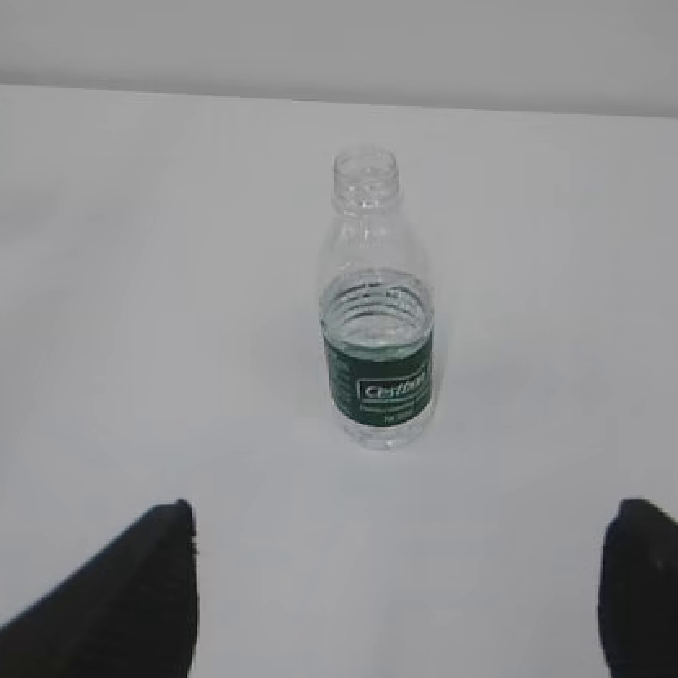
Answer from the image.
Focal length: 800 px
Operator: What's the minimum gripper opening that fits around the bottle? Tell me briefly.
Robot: It measures about 5.7 cm.
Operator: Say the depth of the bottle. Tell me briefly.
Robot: Its depth is about 39.0 cm.
